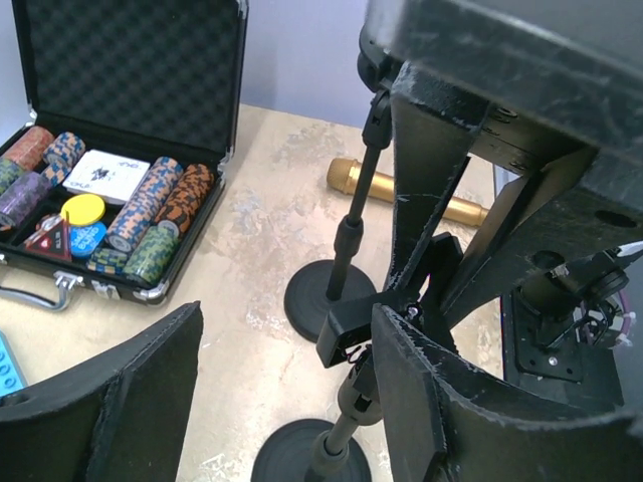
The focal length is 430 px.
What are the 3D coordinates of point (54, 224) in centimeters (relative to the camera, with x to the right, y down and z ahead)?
(-32.1, -2.0, 50.7)

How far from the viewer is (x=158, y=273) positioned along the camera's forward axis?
47.2 centimetres

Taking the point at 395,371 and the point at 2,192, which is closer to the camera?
the point at 395,371

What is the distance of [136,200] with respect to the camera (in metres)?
0.513

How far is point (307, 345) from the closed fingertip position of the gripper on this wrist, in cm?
34.0

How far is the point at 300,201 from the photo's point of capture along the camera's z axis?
603 mm

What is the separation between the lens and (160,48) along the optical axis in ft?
1.741

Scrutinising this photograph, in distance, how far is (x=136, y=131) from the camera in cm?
59.2

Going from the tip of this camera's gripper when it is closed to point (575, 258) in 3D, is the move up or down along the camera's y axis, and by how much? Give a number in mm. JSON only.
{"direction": "up", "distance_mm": 21}

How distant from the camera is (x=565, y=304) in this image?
19.30 inches

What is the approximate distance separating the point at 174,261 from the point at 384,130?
29.4cm

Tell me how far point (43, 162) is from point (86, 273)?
215mm

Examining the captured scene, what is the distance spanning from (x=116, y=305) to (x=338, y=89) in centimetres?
46.7

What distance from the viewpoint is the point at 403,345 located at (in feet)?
0.345

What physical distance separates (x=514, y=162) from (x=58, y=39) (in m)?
0.622

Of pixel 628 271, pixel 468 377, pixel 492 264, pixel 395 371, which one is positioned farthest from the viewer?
pixel 628 271

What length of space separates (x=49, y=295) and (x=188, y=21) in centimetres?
35.7

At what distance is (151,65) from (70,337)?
1.130 feet

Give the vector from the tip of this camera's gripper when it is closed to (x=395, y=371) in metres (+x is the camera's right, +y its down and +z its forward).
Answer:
(0.031, 0.007, -0.039)

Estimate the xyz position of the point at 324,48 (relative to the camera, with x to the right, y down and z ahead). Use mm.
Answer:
(3, -292, 655)

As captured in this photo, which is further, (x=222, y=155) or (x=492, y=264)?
(x=222, y=155)

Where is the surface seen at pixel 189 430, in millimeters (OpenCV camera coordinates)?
(-128, 183, 410)

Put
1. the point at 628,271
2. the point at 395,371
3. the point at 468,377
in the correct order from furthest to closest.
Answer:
the point at 628,271, the point at 395,371, the point at 468,377

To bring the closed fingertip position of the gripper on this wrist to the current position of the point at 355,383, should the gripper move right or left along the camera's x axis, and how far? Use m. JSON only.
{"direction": "right", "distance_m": 0.025}

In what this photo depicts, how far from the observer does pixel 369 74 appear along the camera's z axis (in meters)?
0.322

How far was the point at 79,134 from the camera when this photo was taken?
1.935 feet

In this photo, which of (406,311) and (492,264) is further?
(406,311)
